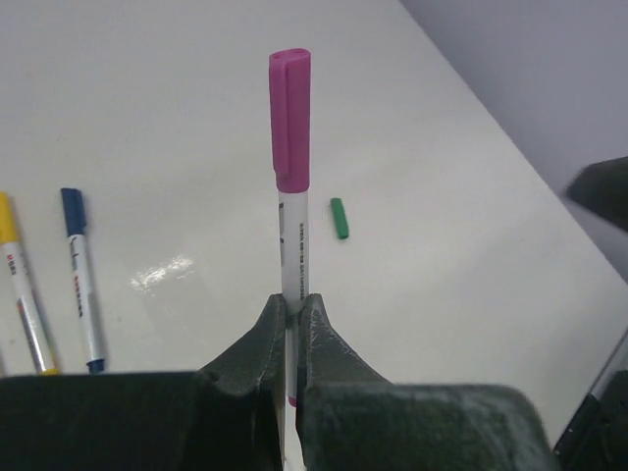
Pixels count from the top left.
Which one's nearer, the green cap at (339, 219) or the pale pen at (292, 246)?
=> Looks like the pale pen.
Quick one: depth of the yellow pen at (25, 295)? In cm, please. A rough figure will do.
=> Estimated at 25 cm.
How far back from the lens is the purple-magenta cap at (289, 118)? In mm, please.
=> Around 108 mm.
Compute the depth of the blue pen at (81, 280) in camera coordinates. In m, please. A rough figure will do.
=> About 0.26 m from the camera.
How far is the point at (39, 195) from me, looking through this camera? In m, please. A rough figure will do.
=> Somewhere near 0.28 m.
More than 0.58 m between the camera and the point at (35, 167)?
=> No
